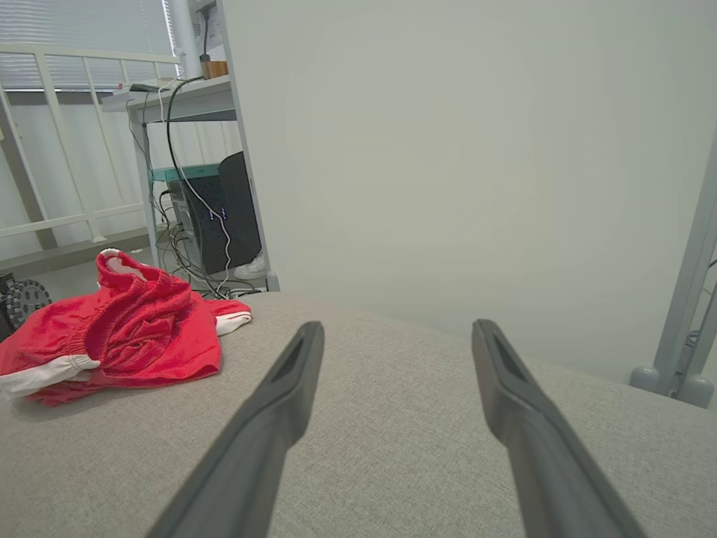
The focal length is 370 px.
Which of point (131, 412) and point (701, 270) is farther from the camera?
point (701, 270)

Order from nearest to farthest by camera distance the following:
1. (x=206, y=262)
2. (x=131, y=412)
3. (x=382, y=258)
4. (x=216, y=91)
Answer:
1. (x=131, y=412)
2. (x=382, y=258)
3. (x=216, y=91)
4. (x=206, y=262)

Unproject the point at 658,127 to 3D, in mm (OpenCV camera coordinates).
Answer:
(401, -191, 463)

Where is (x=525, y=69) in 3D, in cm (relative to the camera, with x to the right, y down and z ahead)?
(25.4, -30.3, 55.6)

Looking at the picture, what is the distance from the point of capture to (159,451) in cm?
29.5

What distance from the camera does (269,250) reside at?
110.5cm

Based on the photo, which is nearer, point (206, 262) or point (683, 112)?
point (683, 112)

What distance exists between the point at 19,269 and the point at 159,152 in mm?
1014

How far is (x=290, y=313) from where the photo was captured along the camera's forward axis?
54.4cm

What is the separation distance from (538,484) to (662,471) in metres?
0.26

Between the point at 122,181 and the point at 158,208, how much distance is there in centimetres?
72.4

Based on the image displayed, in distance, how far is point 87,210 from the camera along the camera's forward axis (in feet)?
7.28

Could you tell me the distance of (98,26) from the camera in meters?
2.05

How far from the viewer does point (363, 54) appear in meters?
0.73

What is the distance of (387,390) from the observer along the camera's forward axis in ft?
1.10

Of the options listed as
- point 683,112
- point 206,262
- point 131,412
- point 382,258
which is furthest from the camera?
point 206,262

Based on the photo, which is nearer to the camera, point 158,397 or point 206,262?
point 158,397

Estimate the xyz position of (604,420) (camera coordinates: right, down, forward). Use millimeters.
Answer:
(203, 125, 275)

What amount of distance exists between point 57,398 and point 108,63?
7.760ft

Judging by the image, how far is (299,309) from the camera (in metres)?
0.56

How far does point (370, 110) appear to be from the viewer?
75.4 centimetres

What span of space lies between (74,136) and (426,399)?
2.54 metres

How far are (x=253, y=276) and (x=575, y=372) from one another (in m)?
1.61
